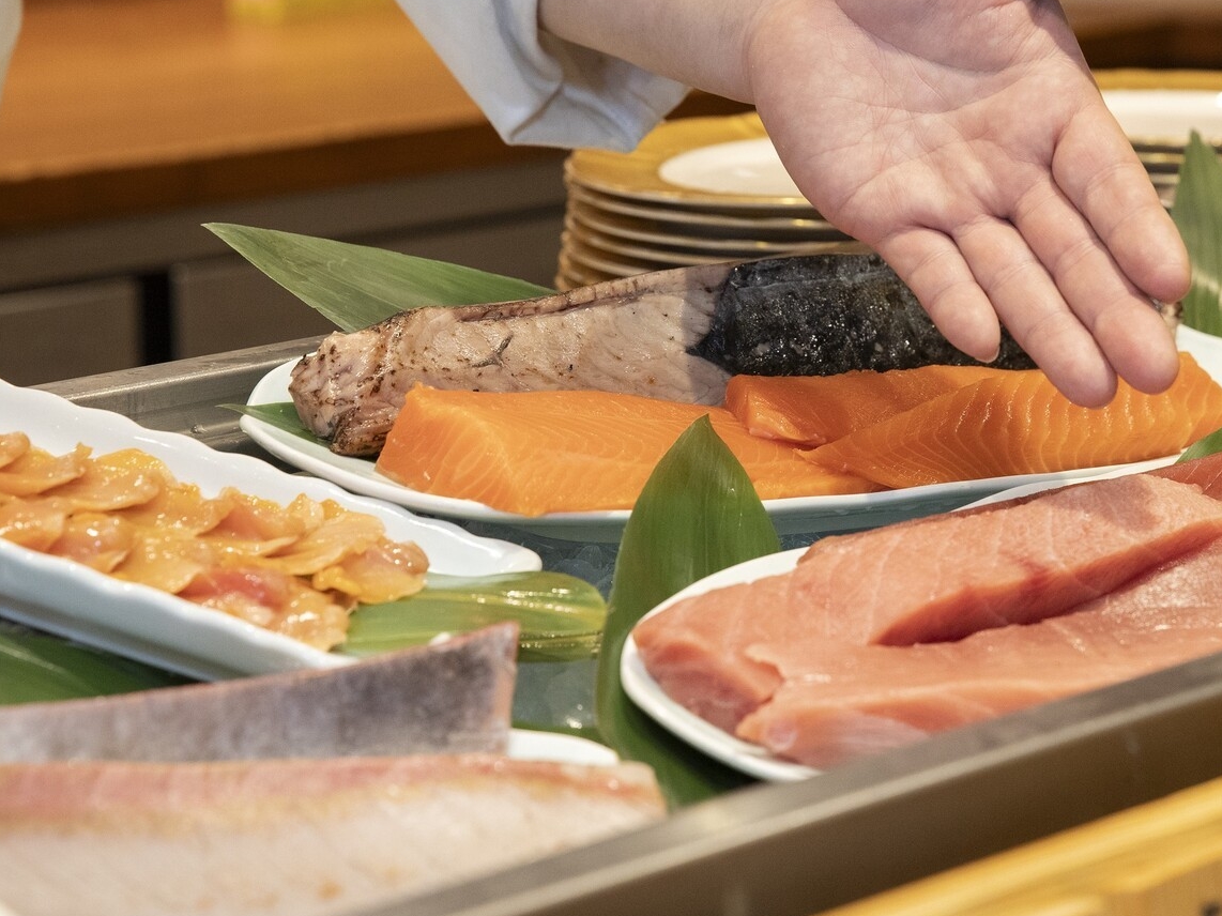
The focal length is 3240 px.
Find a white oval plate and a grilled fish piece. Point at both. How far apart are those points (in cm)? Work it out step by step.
White oval plate: pixel (787, 516), depth ≈ 114.8 cm
Grilled fish piece: pixel (630, 338), depth ≈ 122.4 cm
Difference in the image plane ≈ 8.8 cm
Depth difference = 122.4 - 114.8 = 7.6 cm
Distance = sqrt(difference in the image plane^2 + depth difference^2) = sqrt(8.8^2 + 7.6^2) = 11.6 cm
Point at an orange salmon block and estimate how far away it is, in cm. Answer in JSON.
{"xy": [568, 447], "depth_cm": 115.0}
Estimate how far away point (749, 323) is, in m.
1.239
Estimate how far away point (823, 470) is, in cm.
117.4
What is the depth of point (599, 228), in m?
1.467
